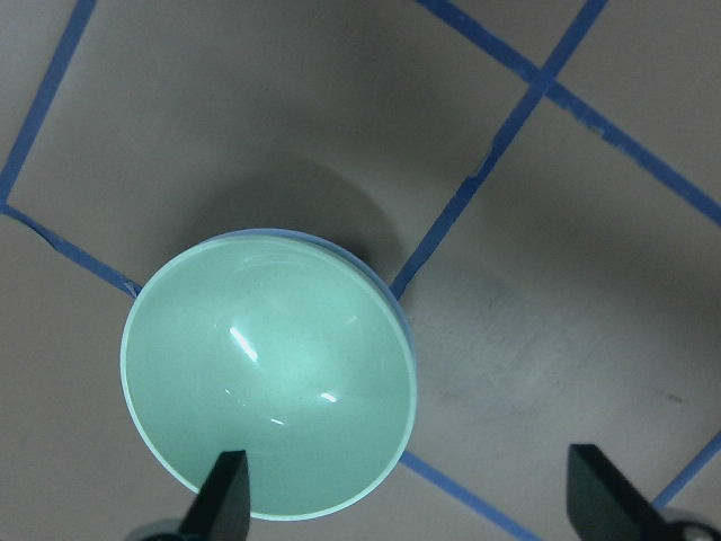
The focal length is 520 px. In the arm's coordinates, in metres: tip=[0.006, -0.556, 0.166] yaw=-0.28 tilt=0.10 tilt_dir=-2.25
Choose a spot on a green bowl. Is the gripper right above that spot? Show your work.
Green bowl: pixel (266, 346)
Where the gripper would land: (395, 306)
Error right in the picture ≈ -0.082 m
Error up in the picture ≈ -0.023 m
Picture right, in the arm's axes = (cos(yaw), sin(yaw)) = (cos(-0.28), sin(-0.28)) = (0.961, -0.276)
Picture up, in the arm's axes = (-sin(yaw), cos(yaw)) = (0.276, 0.961)
Move = error right × picture right + error up × picture up = -0.082 × (0.961, -0.276) + (-0.023) × (0.276, 0.961) = (-0.085, 0.001) m
New position = tip + move = (0.006, -0.556) + (-0.085, 0.001) = (-0.079, -0.555) m
Length of the move = √((-0.085)² + 0.001²) = 0.085 m
Lined up (within 0.02 m)? 0.085 ≥ 0.02, so no
